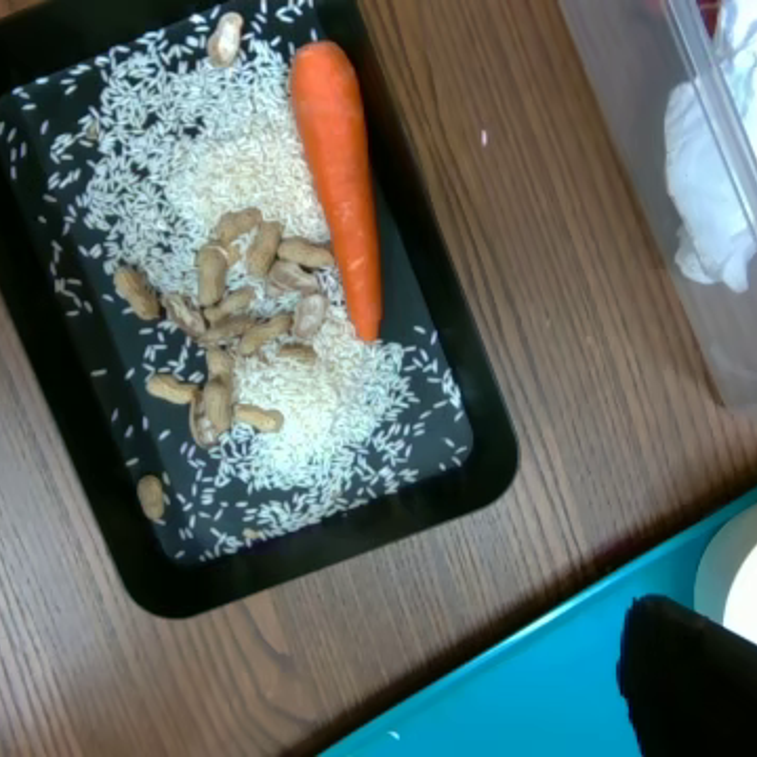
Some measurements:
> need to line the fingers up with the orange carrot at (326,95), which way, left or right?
right
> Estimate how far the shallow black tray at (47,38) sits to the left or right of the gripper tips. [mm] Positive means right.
-113
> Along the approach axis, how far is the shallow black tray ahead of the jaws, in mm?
269
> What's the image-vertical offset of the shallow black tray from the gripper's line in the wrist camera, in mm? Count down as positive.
-76
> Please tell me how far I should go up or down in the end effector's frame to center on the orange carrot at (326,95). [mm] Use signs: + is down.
-53
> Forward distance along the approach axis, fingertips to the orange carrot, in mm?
247
